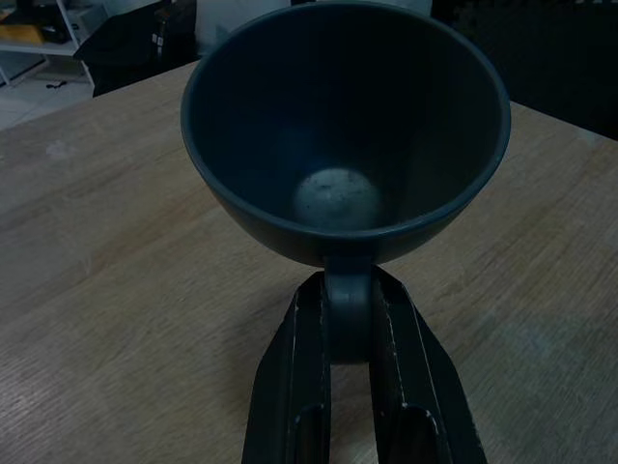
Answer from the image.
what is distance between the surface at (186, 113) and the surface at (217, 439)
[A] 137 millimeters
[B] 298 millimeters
[A]
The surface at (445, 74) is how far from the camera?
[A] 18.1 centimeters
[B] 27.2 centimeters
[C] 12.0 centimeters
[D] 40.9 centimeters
[C]
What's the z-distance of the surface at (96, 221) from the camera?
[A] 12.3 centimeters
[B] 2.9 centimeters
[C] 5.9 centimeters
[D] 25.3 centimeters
[D]
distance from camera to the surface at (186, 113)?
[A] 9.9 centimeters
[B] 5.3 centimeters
[A]
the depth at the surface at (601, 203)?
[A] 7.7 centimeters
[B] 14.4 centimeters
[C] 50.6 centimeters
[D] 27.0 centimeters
[D]
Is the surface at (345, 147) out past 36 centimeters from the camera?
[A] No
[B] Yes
[A]
